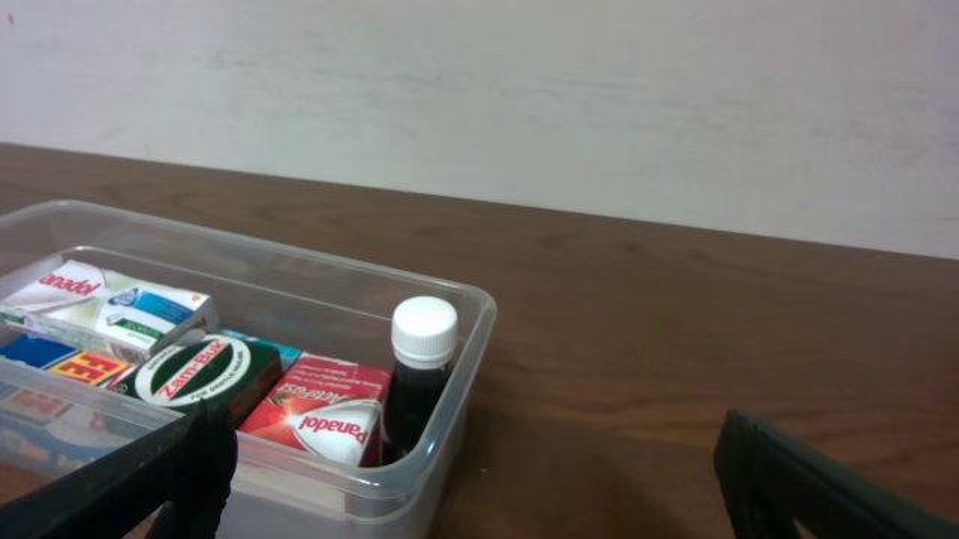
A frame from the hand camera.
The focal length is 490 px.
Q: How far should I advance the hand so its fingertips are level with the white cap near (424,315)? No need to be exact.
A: 5 in
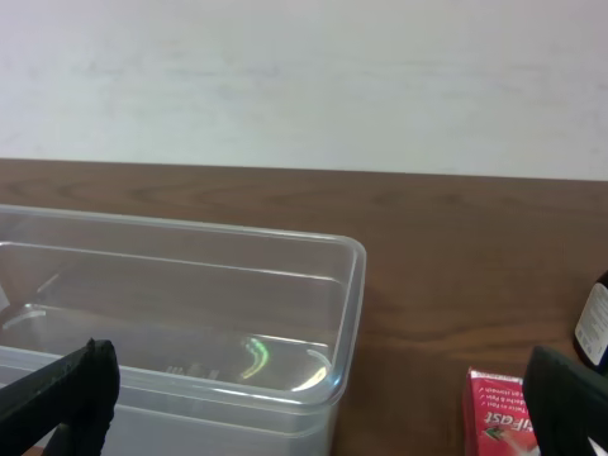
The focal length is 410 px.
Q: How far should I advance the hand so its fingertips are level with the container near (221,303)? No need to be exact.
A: 8 in
